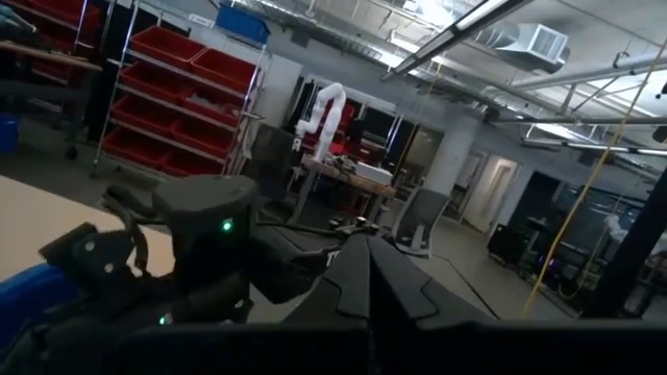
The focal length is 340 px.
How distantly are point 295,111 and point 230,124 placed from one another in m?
1.499

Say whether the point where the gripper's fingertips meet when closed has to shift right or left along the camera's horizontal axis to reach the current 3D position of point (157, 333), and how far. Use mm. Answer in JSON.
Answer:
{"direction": "left", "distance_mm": 29}

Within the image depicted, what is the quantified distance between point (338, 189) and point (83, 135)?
2890 millimetres

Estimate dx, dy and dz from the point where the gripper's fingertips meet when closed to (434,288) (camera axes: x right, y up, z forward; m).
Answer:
(0.010, -0.001, -0.041)

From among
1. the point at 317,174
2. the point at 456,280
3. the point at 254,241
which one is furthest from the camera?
the point at 456,280

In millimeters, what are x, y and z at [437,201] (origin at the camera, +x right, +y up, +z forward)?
(993, -108, 3298)

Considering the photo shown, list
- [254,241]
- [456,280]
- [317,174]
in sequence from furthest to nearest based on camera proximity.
[456,280]
[317,174]
[254,241]

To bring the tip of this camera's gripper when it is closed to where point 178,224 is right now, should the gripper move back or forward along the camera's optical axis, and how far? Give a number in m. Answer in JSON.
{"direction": "forward", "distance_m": 0.136}

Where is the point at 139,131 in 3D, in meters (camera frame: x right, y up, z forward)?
(-1.995, 0.597, 3.400)

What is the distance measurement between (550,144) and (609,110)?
1.384m

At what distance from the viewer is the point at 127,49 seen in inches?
131.42

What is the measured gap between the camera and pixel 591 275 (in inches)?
201.65

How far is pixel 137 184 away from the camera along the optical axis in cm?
348.7

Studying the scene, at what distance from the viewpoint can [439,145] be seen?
18.644ft

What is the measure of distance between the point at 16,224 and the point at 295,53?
509.5 cm

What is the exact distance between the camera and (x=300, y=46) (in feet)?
17.659

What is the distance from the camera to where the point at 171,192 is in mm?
261

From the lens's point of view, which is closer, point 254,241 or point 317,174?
point 254,241

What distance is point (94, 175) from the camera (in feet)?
10.841

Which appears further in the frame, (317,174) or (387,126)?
(387,126)

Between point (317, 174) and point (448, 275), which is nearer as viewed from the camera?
point (317, 174)

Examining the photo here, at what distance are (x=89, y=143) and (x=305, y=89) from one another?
2724mm

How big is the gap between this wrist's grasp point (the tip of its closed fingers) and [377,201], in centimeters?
291.3

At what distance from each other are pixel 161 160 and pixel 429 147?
160.20 inches

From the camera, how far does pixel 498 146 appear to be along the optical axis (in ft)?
18.677

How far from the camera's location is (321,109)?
2.636 metres

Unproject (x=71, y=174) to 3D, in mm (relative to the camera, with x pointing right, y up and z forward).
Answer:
(-2484, 151, 3137)
